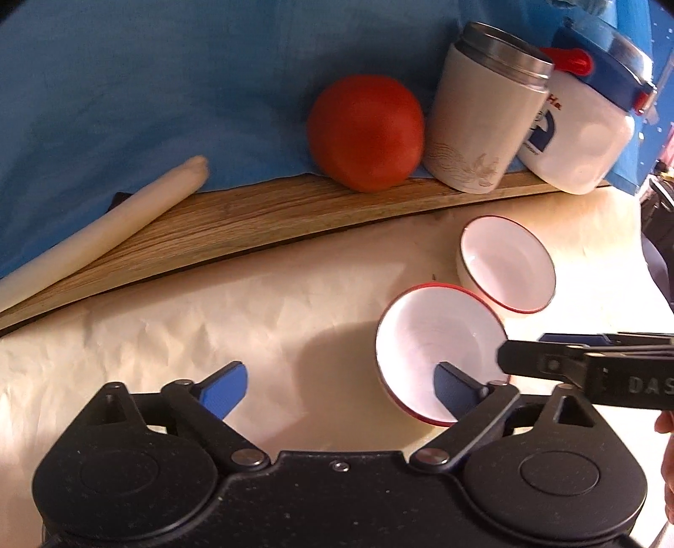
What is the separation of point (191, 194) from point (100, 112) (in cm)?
8.6

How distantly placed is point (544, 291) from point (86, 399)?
35.4 cm

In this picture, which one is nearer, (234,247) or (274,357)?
(234,247)

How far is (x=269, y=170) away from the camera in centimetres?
18.3

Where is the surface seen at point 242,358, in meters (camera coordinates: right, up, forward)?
(-0.063, -0.045, 0.192)

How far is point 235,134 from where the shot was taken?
178 mm

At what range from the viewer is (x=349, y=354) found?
0.652 ft

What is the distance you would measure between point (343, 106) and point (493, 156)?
98mm

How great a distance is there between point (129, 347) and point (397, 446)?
19.2 cm

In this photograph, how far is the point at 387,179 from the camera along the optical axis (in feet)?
0.567

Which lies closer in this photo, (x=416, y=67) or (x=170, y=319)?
(x=416, y=67)

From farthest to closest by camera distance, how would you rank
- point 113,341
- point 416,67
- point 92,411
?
point 113,341
point 416,67
point 92,411

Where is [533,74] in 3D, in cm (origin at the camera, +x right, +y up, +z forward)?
(10.6, 11.8, 11.9)

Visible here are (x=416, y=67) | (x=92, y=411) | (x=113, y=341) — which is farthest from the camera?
(x=113, y=341)

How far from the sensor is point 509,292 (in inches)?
9.16

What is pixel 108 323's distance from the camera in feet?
0.618

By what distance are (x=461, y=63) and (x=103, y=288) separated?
9.65 inches

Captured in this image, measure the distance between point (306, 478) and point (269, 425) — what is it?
13.1 centimetres

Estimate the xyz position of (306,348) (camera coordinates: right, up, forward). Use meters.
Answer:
(-0.022, -0.038, 0.199)

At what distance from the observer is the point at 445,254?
244 millimetres

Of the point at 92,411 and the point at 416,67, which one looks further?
the point at 416,67

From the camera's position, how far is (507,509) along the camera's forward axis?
0.040 metres

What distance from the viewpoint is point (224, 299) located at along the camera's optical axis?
20.8cm
